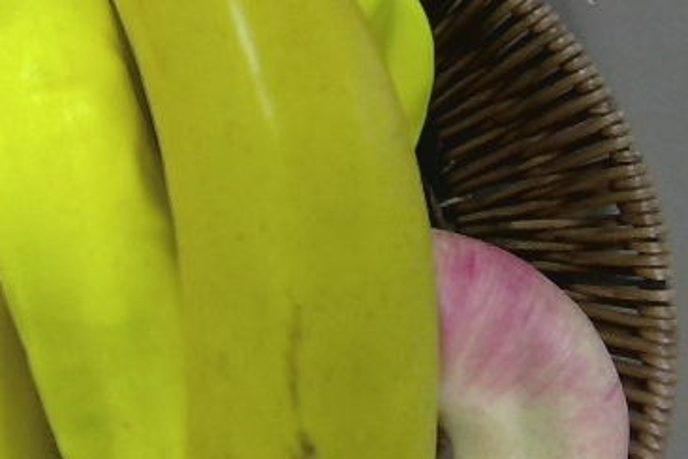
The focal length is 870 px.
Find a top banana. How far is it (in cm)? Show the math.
Location: (286, 147)
Edges: (173, 223), (418, 180)
Size in the image = sqrt((418 - 173)**2 + (223 - 180)**2) = 249 px
Actual size ~ 3.3 cm
Depth = focal length * actual size / size in the image = 870 * 3.3 / 249 = 11.5 cm
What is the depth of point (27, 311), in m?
0.121
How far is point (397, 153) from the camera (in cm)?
11.4
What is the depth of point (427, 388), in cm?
11.3
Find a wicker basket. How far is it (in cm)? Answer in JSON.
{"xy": [532, 170], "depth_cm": 24.4}
